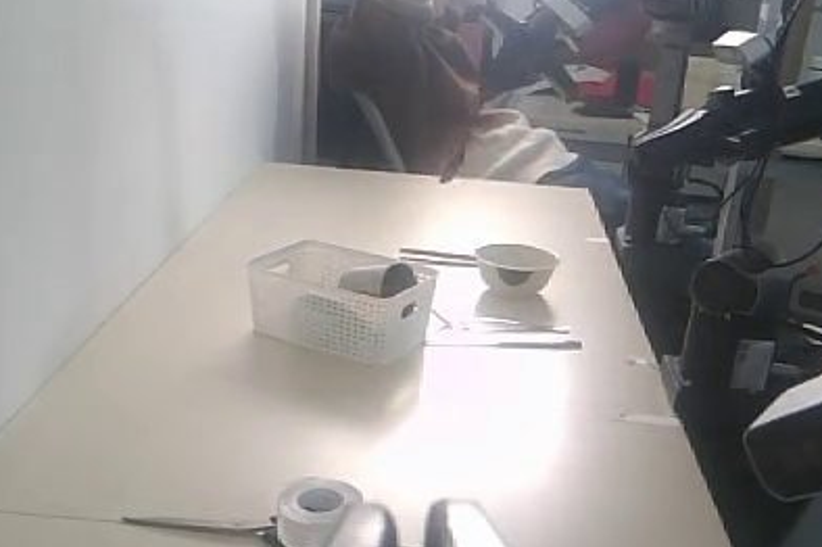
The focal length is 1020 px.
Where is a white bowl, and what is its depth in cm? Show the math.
Position in the image: (518, 272)
Edges: (480, 271), (553, 271)
Size in the image = 553 - 480 = 73 px
Physical size ≈ 9.1 cm
Depth = focal length × physical size / size in the image = 1020 × 9.1 / 73 = 127.2 cm
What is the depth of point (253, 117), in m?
1.71
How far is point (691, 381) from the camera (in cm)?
101.1
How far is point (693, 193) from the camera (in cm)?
143.2
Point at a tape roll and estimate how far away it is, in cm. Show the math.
Position in the image: (309, 508)
Edges: (284, 543), (335, 480)
Size in the image = √((335 - 284)² + (543 - 480)²) = 81 px
Physical size ≈ 6.0 cm
Depth = focal length × physical size / size in the image = 1020 × 6.0 / 81 = 75.6 cm
